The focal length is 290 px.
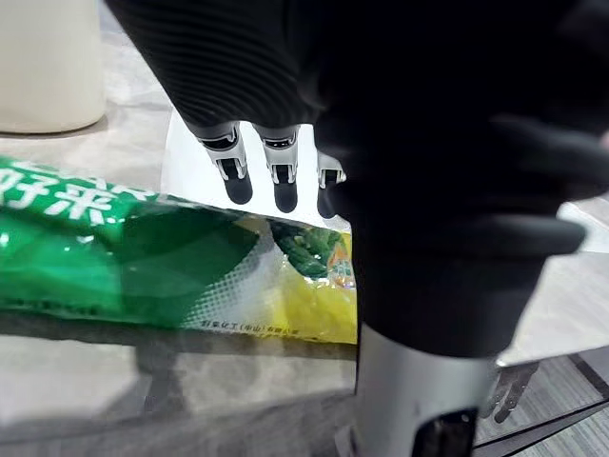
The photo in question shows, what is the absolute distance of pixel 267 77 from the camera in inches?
2.85

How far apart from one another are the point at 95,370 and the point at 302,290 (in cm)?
7.1

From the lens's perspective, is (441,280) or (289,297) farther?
(289,297)

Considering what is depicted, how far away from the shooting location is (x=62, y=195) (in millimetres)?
90

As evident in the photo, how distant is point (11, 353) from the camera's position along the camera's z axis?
0.08 m

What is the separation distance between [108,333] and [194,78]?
8.7 cm

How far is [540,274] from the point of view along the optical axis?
0.155ft

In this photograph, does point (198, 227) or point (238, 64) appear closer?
point (238, 64)

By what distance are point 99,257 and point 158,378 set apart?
0.04 meters

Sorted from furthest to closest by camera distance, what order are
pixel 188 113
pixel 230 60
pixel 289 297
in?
1. pixel 289 297
2. pixel 188 113
3. pixel 230 60

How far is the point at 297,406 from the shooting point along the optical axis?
100 mm

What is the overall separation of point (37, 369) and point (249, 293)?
6.5 centimetres

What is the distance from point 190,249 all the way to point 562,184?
10.7 cm

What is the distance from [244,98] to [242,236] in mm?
51

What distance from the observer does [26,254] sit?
0.284 feet

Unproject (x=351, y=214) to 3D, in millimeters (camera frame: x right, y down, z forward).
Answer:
(8, -5, 61)

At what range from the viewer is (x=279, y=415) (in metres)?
0.10

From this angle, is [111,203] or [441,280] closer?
[441,280]

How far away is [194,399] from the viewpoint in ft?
0.30

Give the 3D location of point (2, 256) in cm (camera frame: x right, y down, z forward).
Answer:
(-9.3, 0.5, 8.5)

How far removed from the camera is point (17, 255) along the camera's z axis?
0.283 ft

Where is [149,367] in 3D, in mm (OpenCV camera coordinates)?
(-53, 42, 93)

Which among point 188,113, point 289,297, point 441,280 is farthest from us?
point 289,297
